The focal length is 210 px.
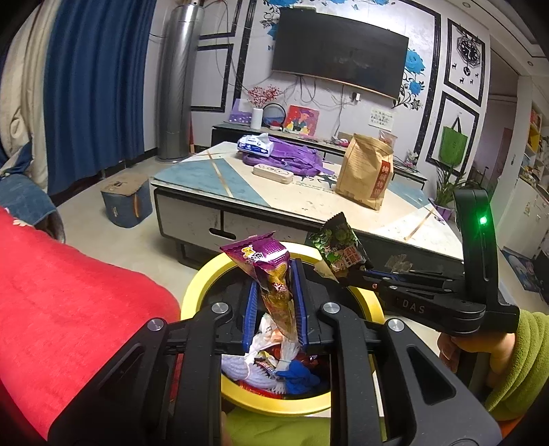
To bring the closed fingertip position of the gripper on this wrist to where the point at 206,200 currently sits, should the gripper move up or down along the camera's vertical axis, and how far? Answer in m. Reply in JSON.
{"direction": "up", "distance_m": 0.093}

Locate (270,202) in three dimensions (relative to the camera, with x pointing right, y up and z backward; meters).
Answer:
(-0.013, 0.050, -0.662)

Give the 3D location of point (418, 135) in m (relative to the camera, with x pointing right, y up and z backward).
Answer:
(1.426, 0.828, -1.624)

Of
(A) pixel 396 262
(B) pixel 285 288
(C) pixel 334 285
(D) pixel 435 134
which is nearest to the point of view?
(B) pixel 285 288

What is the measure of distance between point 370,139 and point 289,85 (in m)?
1.510

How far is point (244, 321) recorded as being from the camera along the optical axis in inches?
2.92

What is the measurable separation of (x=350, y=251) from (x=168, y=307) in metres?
0.202

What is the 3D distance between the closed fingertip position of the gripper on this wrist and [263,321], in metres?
0.331

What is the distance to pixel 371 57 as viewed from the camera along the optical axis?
134.8 cm

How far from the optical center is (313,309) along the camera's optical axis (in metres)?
0.078

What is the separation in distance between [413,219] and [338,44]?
1708mm

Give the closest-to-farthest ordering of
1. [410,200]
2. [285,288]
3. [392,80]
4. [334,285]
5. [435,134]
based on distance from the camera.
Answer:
1. [285,288]
2. [334,285]
3. [410,200]
4. [392,80]
5. [435,134]

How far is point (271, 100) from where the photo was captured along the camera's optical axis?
178.7 cm

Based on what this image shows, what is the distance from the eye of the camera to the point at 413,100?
4.822 feet

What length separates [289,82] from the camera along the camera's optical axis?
5.718 feet

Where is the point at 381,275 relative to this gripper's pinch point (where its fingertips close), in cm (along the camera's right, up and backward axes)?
(10.4, -2.1, -5.1)

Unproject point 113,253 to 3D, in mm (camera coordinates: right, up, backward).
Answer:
(-852, -185, -866)

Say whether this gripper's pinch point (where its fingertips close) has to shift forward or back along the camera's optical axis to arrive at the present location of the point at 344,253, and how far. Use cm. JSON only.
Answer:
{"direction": "forward", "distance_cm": 7.9}

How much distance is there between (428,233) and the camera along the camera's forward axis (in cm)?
64.9

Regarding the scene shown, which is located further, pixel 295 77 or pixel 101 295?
pixel 295 77

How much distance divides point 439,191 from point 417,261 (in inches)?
61.76

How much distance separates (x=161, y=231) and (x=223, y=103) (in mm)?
1765

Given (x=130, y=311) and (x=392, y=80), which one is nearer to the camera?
(x=130, y=311)

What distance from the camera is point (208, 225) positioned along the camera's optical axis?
738mm

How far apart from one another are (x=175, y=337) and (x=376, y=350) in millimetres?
77

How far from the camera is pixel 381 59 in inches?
52.13
